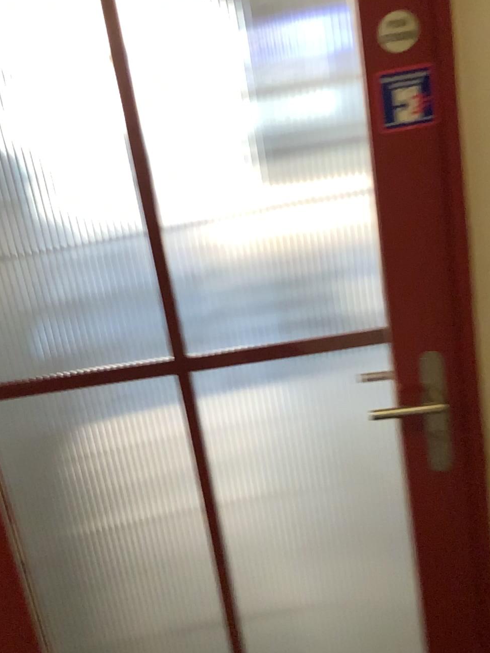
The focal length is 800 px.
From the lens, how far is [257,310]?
1.44 meters

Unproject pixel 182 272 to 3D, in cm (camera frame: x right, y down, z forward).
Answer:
(-11, -10, 142)

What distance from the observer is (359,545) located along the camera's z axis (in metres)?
2.73

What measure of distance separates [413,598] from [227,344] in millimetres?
1356

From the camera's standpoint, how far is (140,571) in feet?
9.01

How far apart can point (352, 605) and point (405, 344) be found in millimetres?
1333

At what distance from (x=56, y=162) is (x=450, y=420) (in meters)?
0.81

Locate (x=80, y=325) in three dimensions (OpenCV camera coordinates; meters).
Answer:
(-0.30, 0.00, 1.45)

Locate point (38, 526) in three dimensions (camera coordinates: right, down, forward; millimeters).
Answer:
(-694, 671, 2698)

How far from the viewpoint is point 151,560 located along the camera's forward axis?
2.74 meters

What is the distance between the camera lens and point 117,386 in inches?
64.2

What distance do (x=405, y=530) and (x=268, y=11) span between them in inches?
73.2

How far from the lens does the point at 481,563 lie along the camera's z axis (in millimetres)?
1496

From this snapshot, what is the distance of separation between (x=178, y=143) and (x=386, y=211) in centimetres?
36

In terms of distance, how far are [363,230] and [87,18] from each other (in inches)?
22.3

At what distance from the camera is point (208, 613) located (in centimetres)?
251

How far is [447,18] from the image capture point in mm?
1192

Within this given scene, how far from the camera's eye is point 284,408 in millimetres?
3134

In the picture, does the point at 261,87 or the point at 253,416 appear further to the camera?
the point at 253,416
